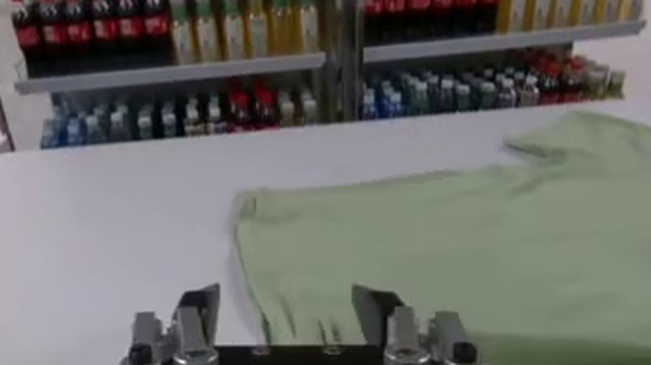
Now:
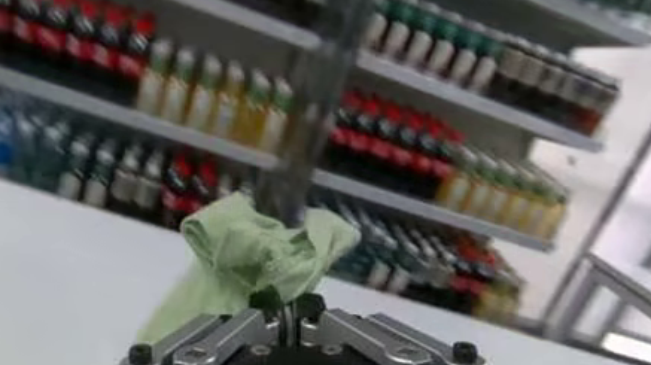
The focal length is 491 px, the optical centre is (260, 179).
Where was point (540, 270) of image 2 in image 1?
[636, 55]
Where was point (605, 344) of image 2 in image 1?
out of view
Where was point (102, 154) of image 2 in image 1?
[165, 117]
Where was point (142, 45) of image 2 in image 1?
[157, 1]
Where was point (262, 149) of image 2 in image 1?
[306, 51]
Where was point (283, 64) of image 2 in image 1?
out of view
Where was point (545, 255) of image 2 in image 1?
[637, 36]
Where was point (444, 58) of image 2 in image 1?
out of view
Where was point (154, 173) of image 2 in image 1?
[216, 115]
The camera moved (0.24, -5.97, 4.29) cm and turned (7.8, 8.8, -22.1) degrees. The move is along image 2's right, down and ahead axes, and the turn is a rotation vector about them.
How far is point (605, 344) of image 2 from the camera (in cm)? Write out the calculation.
Same point in image 1: out of view, so can't triangulate
Depth ≈ 252.1 cm
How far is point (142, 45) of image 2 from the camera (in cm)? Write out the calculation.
Same point in image 1: (157, 1)
Lens distortion: small
Corrected for the turn = (157, 1) rotated by (-7.8, -8.8, 22.1) degrees = (146, 28)
Disparity in y = 28 − 45 = -17 px
Pixels from centre = 28 − 179 = -151 px
Depth = (focal length × move down − pixels from centre × move ahead) / disparity = (491 × (-5.97) − (-151) × 4.29) / (-17) = (-2931.27 − (-647.79)) / (-17) = -2283.48 / (-17) = 134.3 cm
